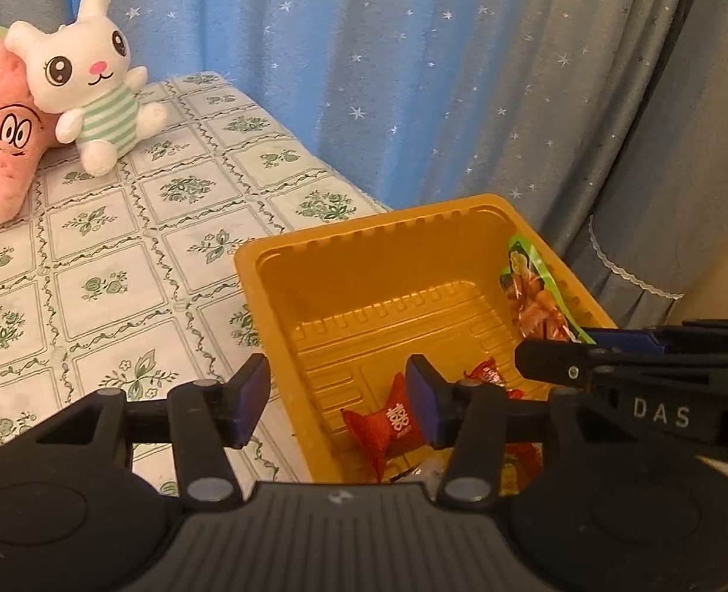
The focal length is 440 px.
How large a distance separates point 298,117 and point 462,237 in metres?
0.554

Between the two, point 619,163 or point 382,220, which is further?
point 619,163

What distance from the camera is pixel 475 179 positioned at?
1074 millimetres

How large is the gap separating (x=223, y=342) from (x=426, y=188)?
891 millimetres

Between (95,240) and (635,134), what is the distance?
1141 millimetres

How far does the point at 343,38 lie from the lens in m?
0.664

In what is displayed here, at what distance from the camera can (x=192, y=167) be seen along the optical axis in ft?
1.341

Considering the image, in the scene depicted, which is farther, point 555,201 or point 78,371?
point 555,201

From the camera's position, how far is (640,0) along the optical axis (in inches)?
26.69

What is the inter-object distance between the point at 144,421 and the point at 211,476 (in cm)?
3.4

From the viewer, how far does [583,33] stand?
0.738m

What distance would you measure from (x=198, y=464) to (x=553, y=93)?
1.028m

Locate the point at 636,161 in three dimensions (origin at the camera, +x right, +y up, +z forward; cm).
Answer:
(68.0, 31.4, 90.2)

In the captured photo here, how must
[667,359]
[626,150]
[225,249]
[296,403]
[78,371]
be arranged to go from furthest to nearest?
[626,150], [225,249], [78,371], [296,403], [667,359]

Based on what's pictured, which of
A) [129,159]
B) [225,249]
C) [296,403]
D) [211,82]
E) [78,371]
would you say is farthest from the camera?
[211,82]

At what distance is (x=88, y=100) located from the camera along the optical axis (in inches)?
13.04

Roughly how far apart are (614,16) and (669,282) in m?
0.684

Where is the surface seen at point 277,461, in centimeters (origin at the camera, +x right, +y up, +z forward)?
(-5.0, -9.9, 24.6)

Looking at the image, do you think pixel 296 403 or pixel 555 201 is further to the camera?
pixel 555 201

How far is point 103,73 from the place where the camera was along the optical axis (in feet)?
1.078

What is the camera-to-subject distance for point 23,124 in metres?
0.321

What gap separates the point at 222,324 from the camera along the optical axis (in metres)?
0.301

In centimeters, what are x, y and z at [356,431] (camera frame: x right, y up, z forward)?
(-0.4, -7.5, 23.8)
